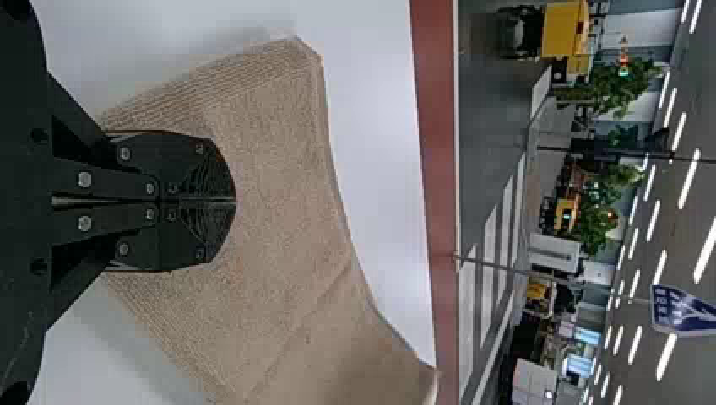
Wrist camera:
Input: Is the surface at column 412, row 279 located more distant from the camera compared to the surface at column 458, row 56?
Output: no
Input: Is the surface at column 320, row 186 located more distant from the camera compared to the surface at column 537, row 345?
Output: no
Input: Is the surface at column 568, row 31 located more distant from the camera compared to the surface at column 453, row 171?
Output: yes
